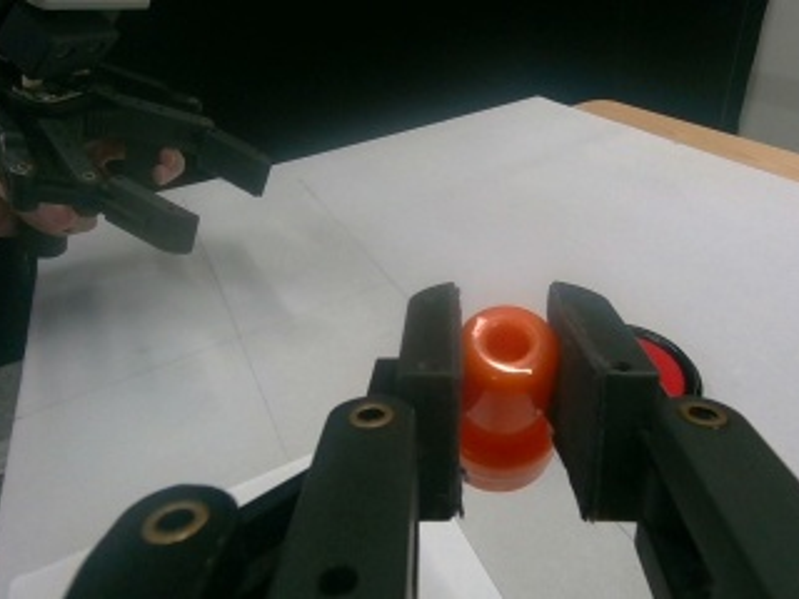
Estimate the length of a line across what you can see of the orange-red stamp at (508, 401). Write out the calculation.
True span ~ 3.4 cm
Endpoints: (506, 490), (511, 306)
Span in pixels = sqrt((511 - 506)**2 + (490 - 306)**2) = 184 px
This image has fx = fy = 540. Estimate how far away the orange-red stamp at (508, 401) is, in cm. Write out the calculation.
Distance = focal length * true span / span in pixels = 540 * 3.4 / 184 = 10.0 cm
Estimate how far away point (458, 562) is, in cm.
18.3
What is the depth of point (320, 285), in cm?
33.0
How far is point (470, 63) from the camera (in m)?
0.849
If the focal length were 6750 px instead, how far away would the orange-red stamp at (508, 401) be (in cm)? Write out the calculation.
Distance = focal length * true span / span in pixels = 6750 * 3.4 / 184 = 124.7 cm
